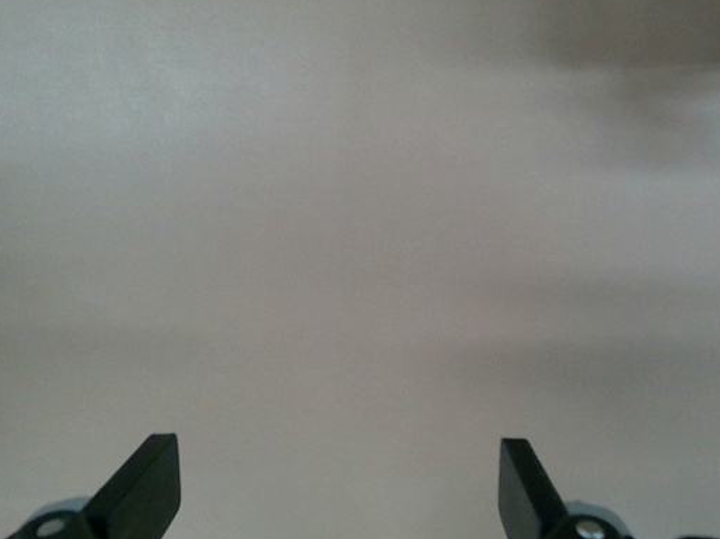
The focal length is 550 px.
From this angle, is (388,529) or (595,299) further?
(388,529)

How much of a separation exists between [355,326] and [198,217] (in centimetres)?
20.5

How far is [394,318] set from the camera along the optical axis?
60.0 centimetres

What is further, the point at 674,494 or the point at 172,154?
the point at 674,494

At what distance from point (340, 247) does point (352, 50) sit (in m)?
0.202

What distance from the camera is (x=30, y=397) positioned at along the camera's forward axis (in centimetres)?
64.3

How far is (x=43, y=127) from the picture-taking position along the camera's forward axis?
57.5 cm

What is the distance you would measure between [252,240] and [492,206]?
257mm

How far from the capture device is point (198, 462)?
2.134 ft

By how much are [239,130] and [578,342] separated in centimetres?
42.9

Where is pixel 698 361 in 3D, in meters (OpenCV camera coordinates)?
(0.376, 0.103, 0.593)

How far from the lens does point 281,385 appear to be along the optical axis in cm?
62.4

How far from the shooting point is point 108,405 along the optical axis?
2.101 feet

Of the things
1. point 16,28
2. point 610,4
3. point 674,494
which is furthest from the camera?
point 674,494

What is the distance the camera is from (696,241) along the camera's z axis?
564 mm

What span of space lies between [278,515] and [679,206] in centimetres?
57.2

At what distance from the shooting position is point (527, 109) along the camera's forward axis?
1.788 ft

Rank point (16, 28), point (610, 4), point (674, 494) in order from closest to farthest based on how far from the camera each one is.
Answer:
point (610, 4)
point (16, 28)
point (674, 494)

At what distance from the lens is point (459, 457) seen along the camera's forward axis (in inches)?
24.89

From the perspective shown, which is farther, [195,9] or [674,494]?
[674,494]

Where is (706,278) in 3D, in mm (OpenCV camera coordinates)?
(374, 10, 573)

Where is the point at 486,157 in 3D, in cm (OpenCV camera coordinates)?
(13.1, -11.6, 55.8)

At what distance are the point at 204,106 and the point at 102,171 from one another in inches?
5.13
